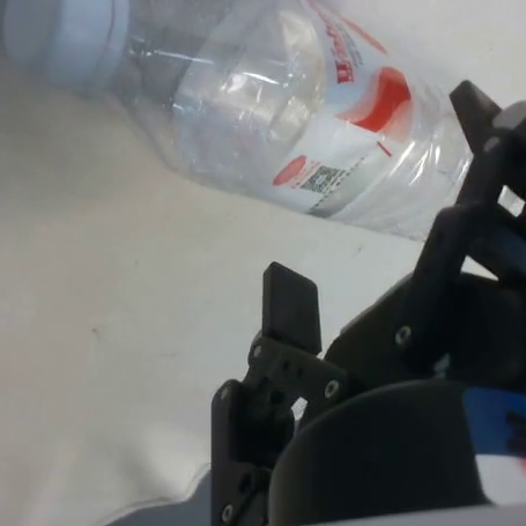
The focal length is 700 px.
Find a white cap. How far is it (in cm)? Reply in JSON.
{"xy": [71, 41], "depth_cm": 17.0}
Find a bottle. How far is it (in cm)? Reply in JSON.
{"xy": [273, 101], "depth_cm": 20.4}
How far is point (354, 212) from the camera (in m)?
0.26
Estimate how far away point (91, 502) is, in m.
0.62
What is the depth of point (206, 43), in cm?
19.5
